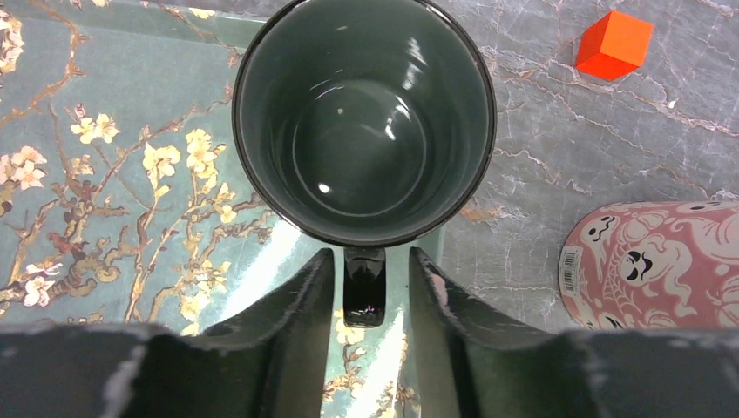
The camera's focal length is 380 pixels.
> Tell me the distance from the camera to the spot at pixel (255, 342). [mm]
It's 64 mm away.
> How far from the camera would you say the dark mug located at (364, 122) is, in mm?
It's about 165 mm away.
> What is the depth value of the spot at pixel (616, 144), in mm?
I'd estimate 227 mm.
